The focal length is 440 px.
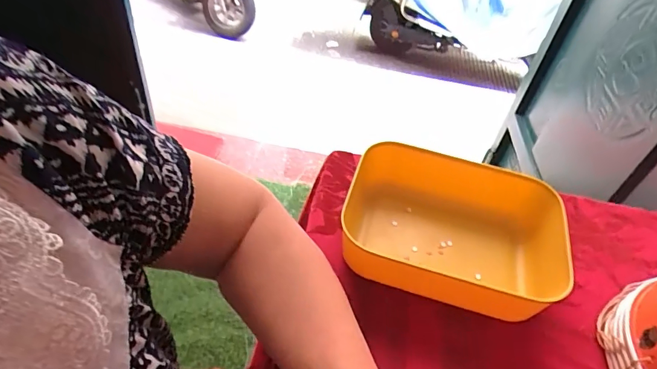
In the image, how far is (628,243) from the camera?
0.462m

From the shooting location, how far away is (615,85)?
2.783 feet

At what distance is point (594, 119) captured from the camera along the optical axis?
832mm

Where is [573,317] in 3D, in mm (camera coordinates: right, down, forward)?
(216, 117, 387)

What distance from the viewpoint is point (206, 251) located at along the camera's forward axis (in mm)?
338

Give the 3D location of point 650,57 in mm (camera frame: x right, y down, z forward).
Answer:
(567, -224, 774)

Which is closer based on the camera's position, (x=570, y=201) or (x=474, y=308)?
(x=474, y=308)

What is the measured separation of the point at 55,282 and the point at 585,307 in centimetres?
41.4

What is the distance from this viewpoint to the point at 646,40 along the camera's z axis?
30.97 inches

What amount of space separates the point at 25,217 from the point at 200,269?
6.26 inches

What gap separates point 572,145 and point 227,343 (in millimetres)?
962

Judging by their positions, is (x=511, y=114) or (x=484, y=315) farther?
(x=511, y=114)

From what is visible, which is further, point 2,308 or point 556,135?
point 556,135

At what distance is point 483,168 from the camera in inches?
16.97

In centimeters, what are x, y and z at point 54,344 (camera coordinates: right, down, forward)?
(-12.9, 7.6, 20.8)

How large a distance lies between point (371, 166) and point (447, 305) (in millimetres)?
153

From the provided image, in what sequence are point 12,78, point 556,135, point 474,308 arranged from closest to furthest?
point 12,78 < point 474,308 < point 556,135

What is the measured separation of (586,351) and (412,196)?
20.0 centimetres

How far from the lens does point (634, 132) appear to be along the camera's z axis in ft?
2.573

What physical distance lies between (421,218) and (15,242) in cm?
34.1

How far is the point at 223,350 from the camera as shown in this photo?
1137 mm

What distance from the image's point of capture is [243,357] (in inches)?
44.62

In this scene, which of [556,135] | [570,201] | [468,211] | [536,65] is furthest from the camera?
[536,65]
